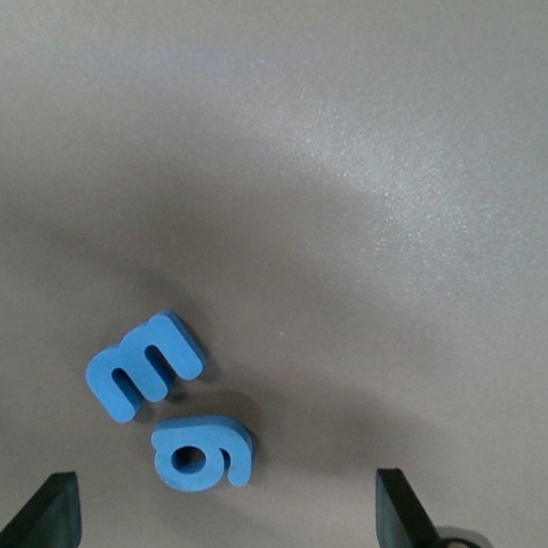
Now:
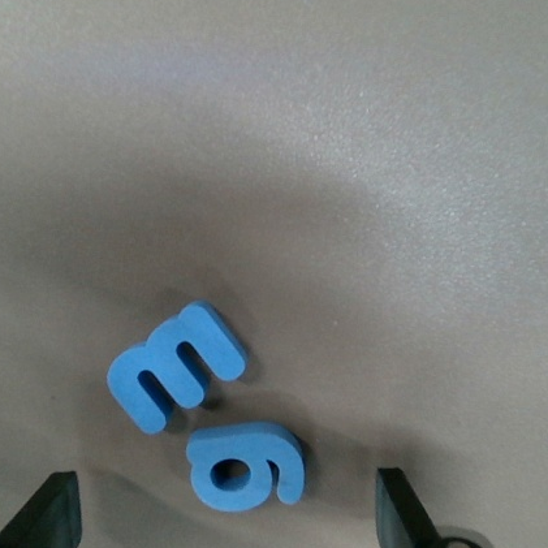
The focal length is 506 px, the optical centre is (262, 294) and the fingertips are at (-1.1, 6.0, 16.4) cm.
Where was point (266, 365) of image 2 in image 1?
[223, 366]
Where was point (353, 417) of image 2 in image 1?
[305, 409]
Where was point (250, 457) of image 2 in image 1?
[206, 445]
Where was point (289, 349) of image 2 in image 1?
[249, 350]
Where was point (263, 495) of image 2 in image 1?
[216, 478]
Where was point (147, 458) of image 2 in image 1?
[118, 443]
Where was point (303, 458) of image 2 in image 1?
[252, 448]
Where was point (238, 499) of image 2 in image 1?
[195, 480]
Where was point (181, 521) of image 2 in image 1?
[146, 498]
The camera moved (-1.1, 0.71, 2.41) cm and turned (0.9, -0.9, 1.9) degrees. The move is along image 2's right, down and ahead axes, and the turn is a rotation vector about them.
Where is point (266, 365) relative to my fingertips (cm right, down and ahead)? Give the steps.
Same point in image 1: (223, 366)
Lens distortion: small
With the camera's turn undone = (223, 366) rotated by (-0.9, 0.9, -1.9) degrees = (233, 375)
Shift in x = 233 − 266 = -33 px
Pixels from centre = 233 − 262 = -29 px
Depth = (focal length × move right − pixels from centre × move ahead) / shift = (506 × (-1.1) − (-29) × 2.41) / (-33) = (-556.6 − (-69.89)) / (-33) = -486.71 / (-33) = 14.7 cm
Right of the camera = (x − centre x) × depth / focal length = (266 − 262) × 14.7 / 506 = 0.1 cm
Down from the camera = (y − centre y) × depth / focal length = (365 − 294) × 14.7 / 506 = 2.1 cm
Offset = (right, down, depth) − fingertips = (0.1, 2.1, 14.7) − (-1.1, 6.0, 16.4) = (1.2, -3.9, -1.7) cm
If I closed now, would that point be between the fingertips? no
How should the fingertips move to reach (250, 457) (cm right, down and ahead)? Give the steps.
Same point in image 1: (206, 445)
Lens distortion: small
With the camera's turn undone = (206, 445) rotated by (-0.9, 0.9, -1.9) degrees = (219, 455)
Shift in x = 219 − 250 = -31 px
Pixels from centre = 219 − 262 = -43 px
Depth = (focal length × move right − pixels from centre × move ahead) / shift = (506 × (-1.1) − (-43) × 2.41) / (-31) = (-556.6 − (-103.63)) / (-31) = -452.97 / (-31) = 14.6 cm
Right of the camera = (x − centre x) × depth / focal length = (250 − 262) × 14.6 / 506 = -0.3 cm
Down from the camera = (y − centre y) × depth / focal length = (457 − 294) × 14.6 / 506 = 4.7 cm
Offset = (right, down, depth) − fingertips = (-0.3, 4.7, 14.6) − (-1.1, 6.0, 16.4) = (0.8, -1.3, -1.8) cm
If I closed now, would that point be between the fingertips? maybe
